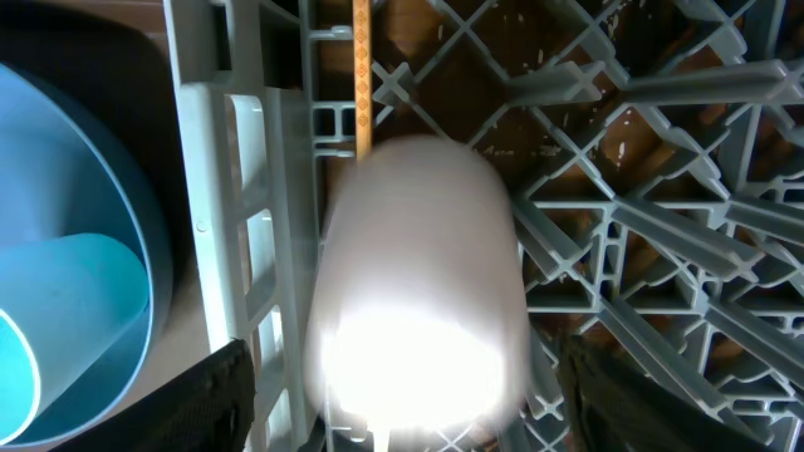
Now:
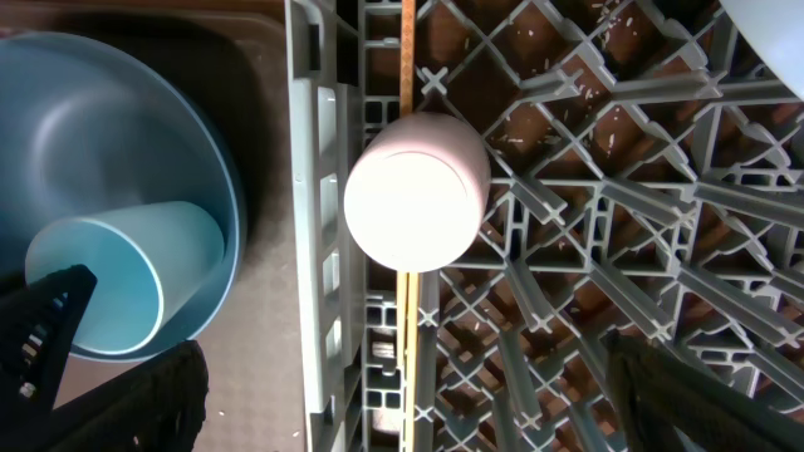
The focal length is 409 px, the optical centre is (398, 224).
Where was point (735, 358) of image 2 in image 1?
[773, 407]
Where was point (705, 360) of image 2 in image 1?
[736, 411]
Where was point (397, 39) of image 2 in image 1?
[350, 29]
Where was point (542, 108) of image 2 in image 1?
[538, 113]
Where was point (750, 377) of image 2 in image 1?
[790, 429]
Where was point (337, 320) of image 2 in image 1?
[283, 395]
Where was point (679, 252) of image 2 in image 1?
[706, 286]
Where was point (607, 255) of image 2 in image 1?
[619, 291]
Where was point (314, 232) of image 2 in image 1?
[231, 300]
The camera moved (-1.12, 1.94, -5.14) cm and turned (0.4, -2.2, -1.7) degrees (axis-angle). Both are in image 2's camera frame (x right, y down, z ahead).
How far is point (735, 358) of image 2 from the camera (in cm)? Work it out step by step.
Same point in image 1: (773, 407)
Lens distortion: small
Corrected for the turn = (773, 407) rotated by (-0.4, 2.2, 1.7) degrees = (798, 429)
Parallax in y = 429 - 358 = 71 px
Pixels from centre = 429 - 224 = 205 px
Depth = (focal length × move down - pixels from centre × move ahead) / parallax = (409 × 1.94 - 205 × (-5.14)) / 71 = (793.46 - (-1053.7)) / 71 = 1847.16 / 71 = 26.0 cm
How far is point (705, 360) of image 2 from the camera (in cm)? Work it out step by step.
Same point in image 1: (736, 411)
Lens distortion: small
Corrected for the turn = (736, 411) rotated by (-0.4, 2.2, 1.7) degrees = (758, 431)
Parallax in y = 431 - 360 = 71 px
Pixels from centre = 431 - 224 = 207 px
Depth = (focal length × move down - pixels from centre × move ahead) / parallax = (409 × 1.94 - 207 × (-5.14)) / 71 = (793.46 - (-1063.98)) / 71 = 1857.44 / 71 = 26.2 cm
